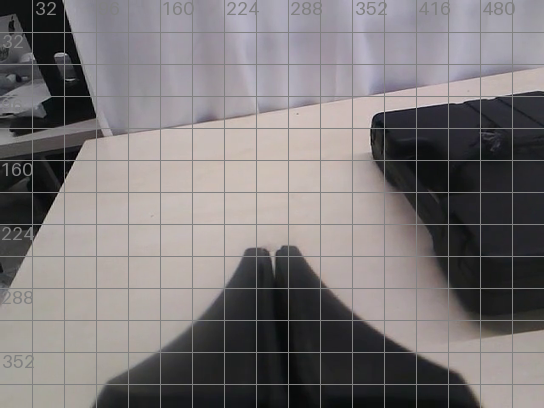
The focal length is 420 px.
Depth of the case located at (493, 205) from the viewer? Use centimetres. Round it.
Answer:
32 centimeters.
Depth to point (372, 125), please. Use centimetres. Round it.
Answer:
50 centimeters.
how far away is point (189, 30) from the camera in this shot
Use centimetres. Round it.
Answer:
59 centimeters.
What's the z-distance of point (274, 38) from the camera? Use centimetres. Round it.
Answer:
61 centimeters.
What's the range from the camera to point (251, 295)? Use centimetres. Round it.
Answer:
9 centimeters.
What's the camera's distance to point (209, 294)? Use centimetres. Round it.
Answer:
36 centimeters.
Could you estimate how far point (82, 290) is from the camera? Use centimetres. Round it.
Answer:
38 centimeters.
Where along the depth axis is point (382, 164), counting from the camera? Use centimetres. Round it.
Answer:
48 centimeters.
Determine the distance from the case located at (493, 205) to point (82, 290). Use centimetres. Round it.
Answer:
35 centimeters.
